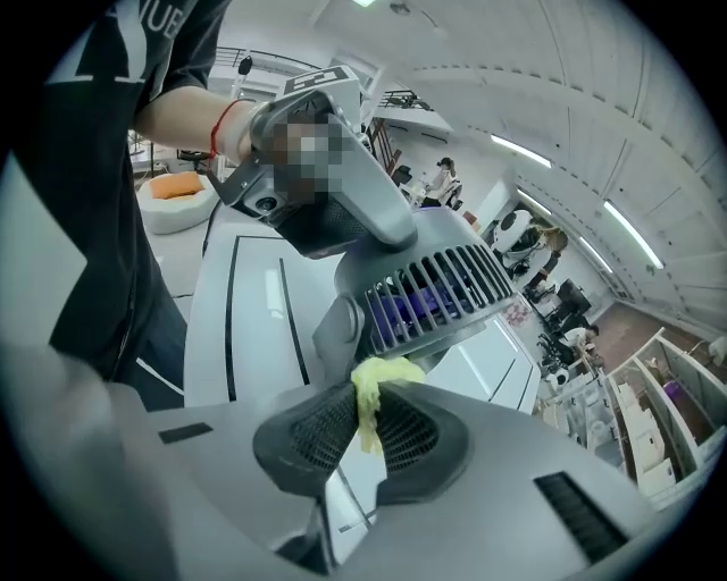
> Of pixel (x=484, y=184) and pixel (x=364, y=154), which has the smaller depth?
pixel (x=364, y=154)
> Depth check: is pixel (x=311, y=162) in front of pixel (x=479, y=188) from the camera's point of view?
Yep
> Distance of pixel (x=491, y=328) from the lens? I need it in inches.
17.5
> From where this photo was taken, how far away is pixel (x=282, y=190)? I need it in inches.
4.8
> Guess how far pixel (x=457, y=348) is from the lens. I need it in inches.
12.6
